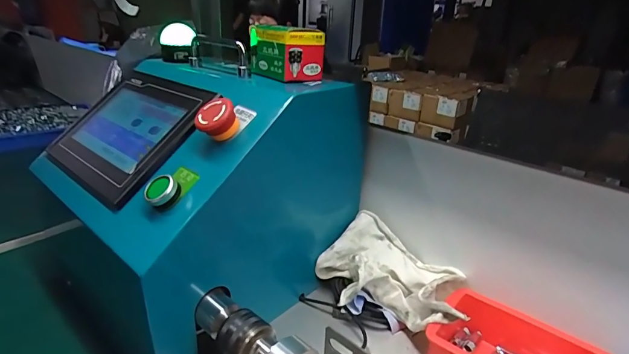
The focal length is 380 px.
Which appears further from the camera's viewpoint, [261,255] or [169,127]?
[261,255]

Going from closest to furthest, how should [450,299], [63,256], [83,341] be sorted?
[450,299] → [83,341] → [63,256]

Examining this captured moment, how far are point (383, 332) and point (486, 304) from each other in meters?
0.116

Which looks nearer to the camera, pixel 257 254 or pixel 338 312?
pixel 338 312

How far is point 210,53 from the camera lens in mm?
585

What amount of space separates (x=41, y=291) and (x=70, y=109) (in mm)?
854

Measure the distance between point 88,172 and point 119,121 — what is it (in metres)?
0.075

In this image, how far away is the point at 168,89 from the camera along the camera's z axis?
1.429 feet

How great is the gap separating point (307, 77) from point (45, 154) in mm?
327

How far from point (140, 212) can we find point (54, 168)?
17.9cm

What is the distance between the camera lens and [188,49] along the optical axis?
0.508 m

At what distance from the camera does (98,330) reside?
0.475 m

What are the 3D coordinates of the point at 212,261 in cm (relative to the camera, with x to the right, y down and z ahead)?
(-12.6, 10.5, 46.9)

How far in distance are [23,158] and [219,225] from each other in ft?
2.450

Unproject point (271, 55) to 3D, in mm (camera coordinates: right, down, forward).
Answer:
(-46, -131, 407)

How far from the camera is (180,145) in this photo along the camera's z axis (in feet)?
1.200

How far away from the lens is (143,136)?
39.4 centimetres

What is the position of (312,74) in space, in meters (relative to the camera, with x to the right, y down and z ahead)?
(-0.002, -0.114, 0.422)

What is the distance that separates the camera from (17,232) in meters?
0.621

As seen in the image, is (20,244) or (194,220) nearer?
(194,220)

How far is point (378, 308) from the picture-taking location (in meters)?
0.432

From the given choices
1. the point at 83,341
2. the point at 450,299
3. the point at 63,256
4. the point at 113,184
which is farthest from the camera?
the point at 63,256

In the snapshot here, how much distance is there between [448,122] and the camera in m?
1.989
